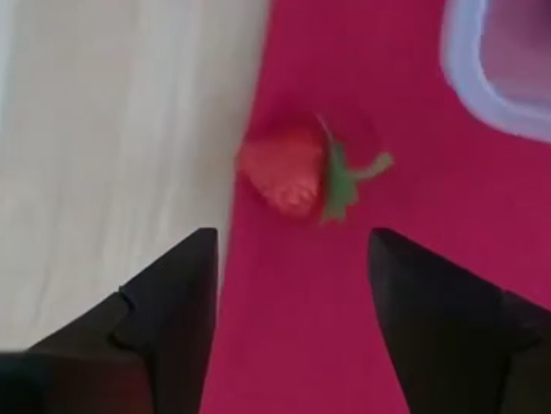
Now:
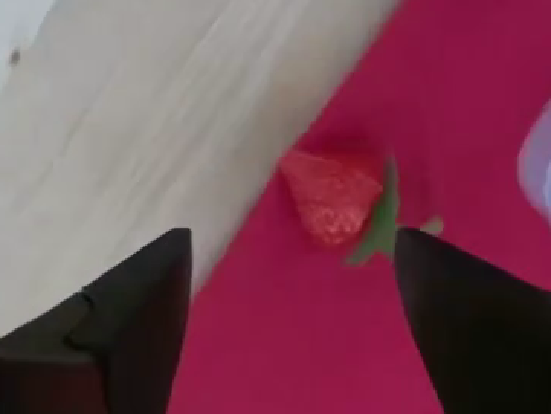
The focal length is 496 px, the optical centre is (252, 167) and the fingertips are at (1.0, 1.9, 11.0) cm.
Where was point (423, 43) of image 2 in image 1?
[309, 12]
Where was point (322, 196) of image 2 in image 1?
[276, 177]
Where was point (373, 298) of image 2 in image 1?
[349, 257]
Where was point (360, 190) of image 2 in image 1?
[304, 158]
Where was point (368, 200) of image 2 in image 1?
[313, 165]
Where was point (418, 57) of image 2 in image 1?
[311, 24]
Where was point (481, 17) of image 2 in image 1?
out of view
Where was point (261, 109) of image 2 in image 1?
[202, 126]
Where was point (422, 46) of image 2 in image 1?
[309, 15]
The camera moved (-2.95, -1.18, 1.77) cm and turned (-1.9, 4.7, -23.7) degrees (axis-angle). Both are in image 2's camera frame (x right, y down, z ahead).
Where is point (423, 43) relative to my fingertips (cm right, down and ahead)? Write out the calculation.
Match in image 1: (309, 12)
Lens distortion: small
Corrected for the turn = (309, 12) rotated by (1.9, -4.7, 23.7) degrees = (330, 24)
Parallax in x = 330 − 423 = -93 px
Pixels from centre = 330 − 252 = 78 px
Depth = (focal length × move right − pixels from centre × move ahead) ÷ parallax = (496 × (-2.95) − 78 × 1.77) ÷ (-93) = (-1463.2 − 138.06) ÷ (-93) = -1601.26 ÷ (-93) = 17.2 cm
Right of the camera = (x − centre x) × depth ÷ focal length = (423 − 252) × 17.2 ÷ 496 = 5.9 cm
Down from the camera = (y − centre y) × depth ÷ focal length = (43 − 167) × 17.2 ÷ 496 = -4.3 cm
From the fingertips = (right, down, depth) − fingertips = (5.9, -4.3, 17.2) − (1.0, 1.9, 11.0) = (4.9, -6.2, 6.2) cm
Between the fingers? no
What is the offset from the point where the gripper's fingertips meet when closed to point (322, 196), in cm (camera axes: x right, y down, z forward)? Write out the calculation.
Match in image 1: (276, 177)
Lens distortion: small
Corrected for the turn = (276, 177) rotated by (1.9, -4.7, 23.7) degrees = (234, 162)
Parallax in x = 234 − 322 = -88 px
Pixels from centre = 234 − 252 = -18 px
Depth = (focal length × move right − pixels from centre × move ahead) ÷ parallax = (496 × (-2.95) − (-18) × 1.77) ÷ (-88) = (-1463.2 − (-31.86)) ÷ (-88) = -1431.34 ÷ (-88) = 16.3 cm
Right of the camera = (x − centre x) × depth ÷ focal length = (322 − 252) × 16.3 ÷ 496 = 2.3 cm
Down from the camera = (y − centre y) × depth ÷ focal length = (196 − 167) × 16.3 ÷ 496 = 1.0 cm
From the fingertips = (right, down, depth) − fingertips = (2.3, 1.0, 16.3) − (1.0, 1.9, 11.0) = (1.3, -0.9, 5.3) cm
Between the fingers? no
